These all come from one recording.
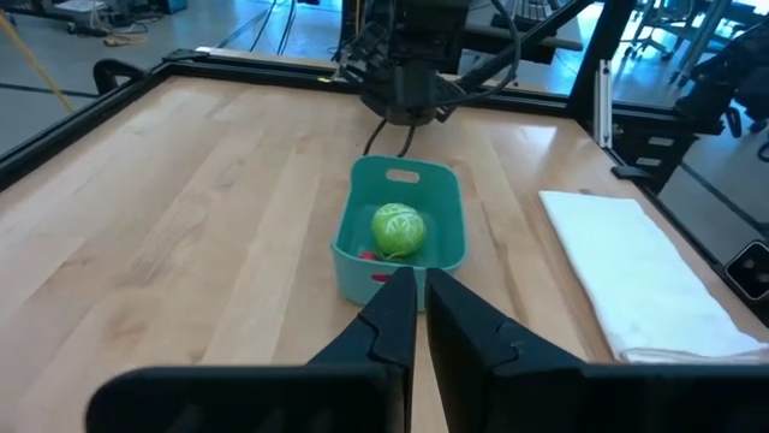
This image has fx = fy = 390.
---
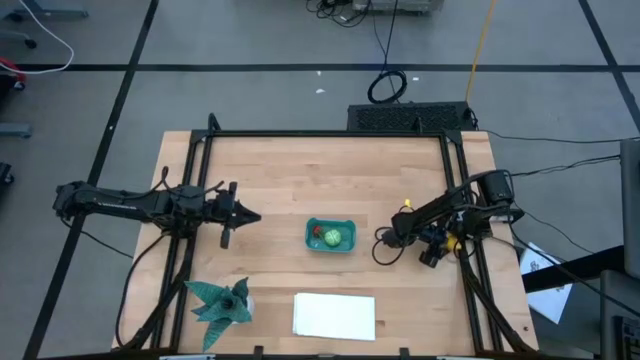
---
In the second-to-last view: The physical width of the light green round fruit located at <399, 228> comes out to 4.5 centimetres.
